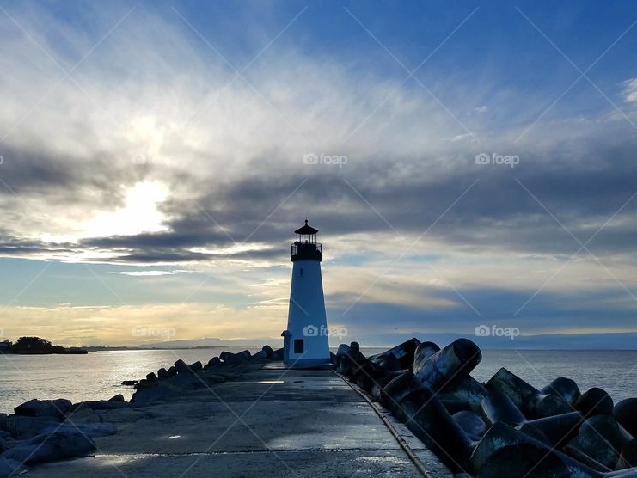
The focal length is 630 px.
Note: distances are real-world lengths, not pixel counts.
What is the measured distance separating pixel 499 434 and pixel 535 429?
233cm

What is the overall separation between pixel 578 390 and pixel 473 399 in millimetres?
2619

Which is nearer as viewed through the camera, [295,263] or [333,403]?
[333,403]

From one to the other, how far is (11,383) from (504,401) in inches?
2094

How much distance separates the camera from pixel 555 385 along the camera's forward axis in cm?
1362

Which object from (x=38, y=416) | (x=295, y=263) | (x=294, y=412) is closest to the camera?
(x=294, y=412)

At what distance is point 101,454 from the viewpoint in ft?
21.5

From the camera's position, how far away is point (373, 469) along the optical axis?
5.60m

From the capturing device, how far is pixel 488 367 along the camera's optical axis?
6946cm

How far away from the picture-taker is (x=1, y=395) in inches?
1542

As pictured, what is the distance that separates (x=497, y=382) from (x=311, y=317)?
13.8m

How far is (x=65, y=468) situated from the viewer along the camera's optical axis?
5894 millimetres

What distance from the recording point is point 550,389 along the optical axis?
44.8 feet

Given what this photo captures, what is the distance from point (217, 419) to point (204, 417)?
1.10 ft

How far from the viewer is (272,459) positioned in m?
6.09

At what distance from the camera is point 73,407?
1479 cm

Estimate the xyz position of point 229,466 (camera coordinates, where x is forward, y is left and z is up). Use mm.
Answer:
(5806, 811, -2080)

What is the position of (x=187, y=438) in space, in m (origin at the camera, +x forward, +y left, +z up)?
(7.48, 1.54, -2.35)

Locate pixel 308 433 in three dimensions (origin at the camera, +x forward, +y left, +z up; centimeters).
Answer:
(765, 13, -235)

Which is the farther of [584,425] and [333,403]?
[333,403]

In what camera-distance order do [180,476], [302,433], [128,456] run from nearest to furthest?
[180,476] < [128,456] < [302,433]

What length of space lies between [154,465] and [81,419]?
4009mm

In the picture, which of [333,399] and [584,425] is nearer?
[584,425]
